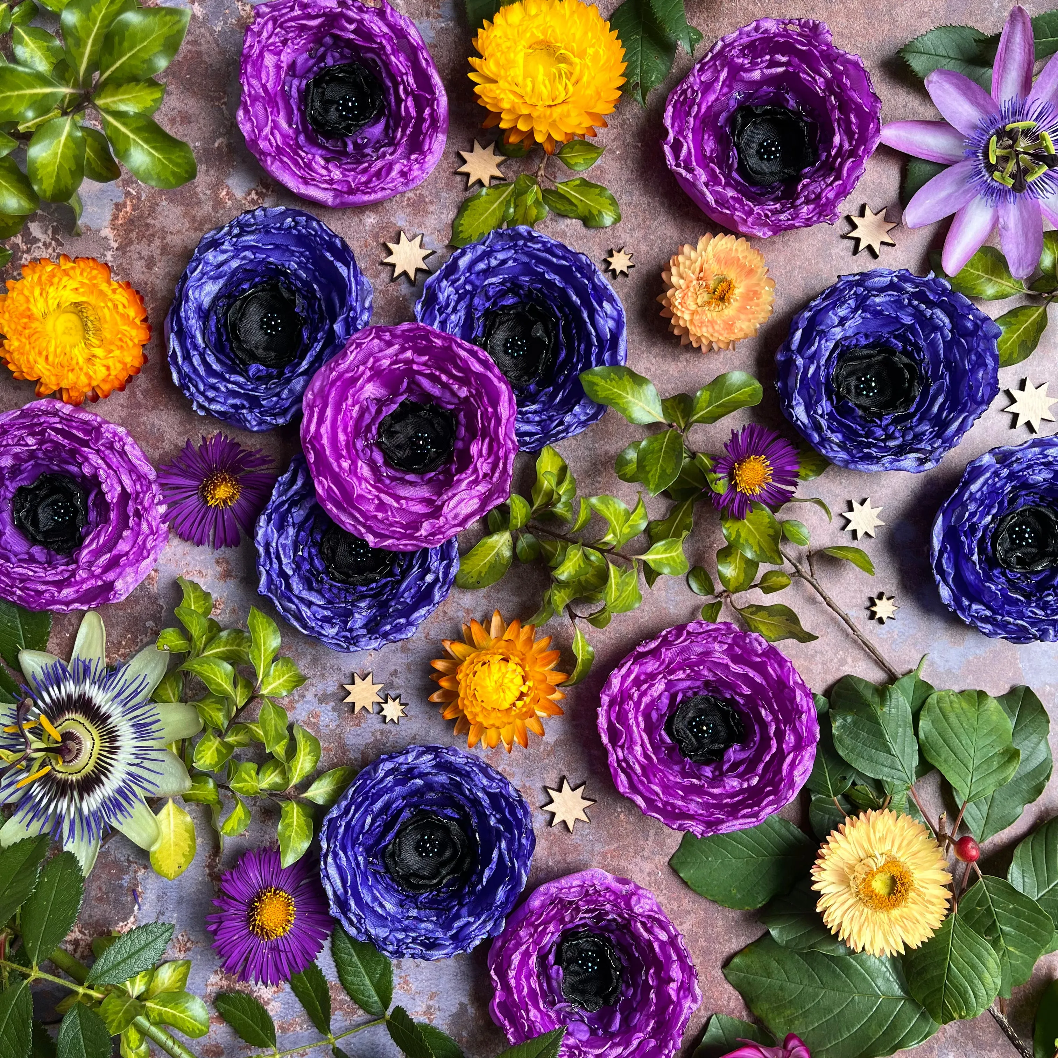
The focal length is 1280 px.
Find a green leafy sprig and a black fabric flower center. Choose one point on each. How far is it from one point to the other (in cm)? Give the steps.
Green leafy sprig: at (228, 732), depth ≈ 38.0 cm
Black fabric flower center: at (877, 380), depth ≈ 39.8 cm
Difference in the image plane ≈ 22.4 cm
Depth difference = 39.8 − 38.0 = 1.8 cm
Distance = √(difference in the image plane² + depth difference²) = √(22.4² + 1.8²) = 22.5 cm
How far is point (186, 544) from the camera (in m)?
0.397
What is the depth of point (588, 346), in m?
0.383
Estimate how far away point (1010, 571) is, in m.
0.399
